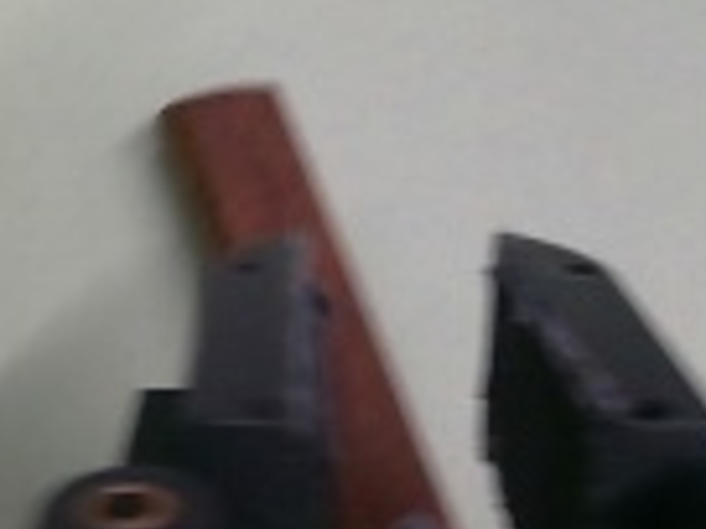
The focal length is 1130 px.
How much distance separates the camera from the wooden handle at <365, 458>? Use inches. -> The depth is 4.1 inches.
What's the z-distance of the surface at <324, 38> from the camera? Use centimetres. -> The depth is 16.4 centimetres.
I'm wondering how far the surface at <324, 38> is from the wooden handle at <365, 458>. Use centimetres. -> That's roughly 7.8 centimetres.
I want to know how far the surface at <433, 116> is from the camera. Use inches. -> It's roughly 6.4 inches from the lens.
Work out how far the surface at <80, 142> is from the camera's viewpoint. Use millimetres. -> Looks like 141 millimetres.
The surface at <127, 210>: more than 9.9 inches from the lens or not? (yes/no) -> No.
